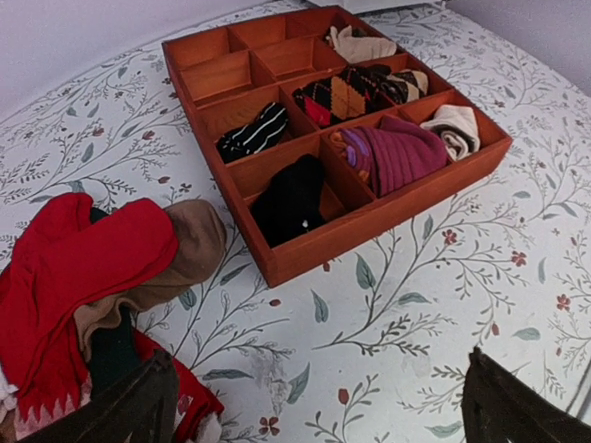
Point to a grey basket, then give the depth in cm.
I can't find the grey basket in this picture.

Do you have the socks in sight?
Yes

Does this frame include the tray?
Yes

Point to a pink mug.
I can't find the pink mug in this picture.

